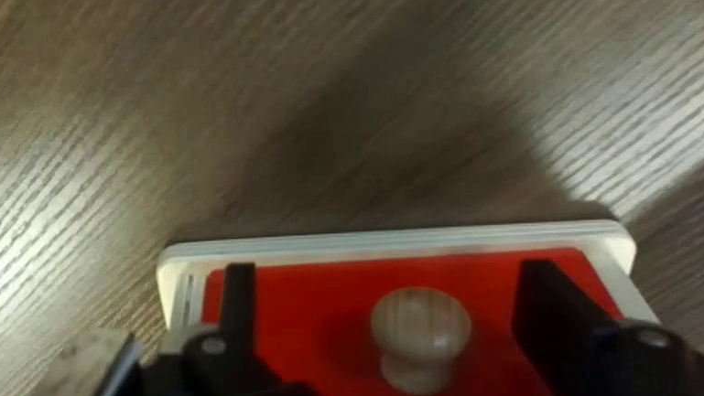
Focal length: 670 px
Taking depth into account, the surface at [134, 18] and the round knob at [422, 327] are 11.2 centimetres apart.
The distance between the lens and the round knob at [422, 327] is 17.4 centimetres.
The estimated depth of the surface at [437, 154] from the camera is 20.7 centimetres.
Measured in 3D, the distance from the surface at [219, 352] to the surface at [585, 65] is 13.3 centimetres.
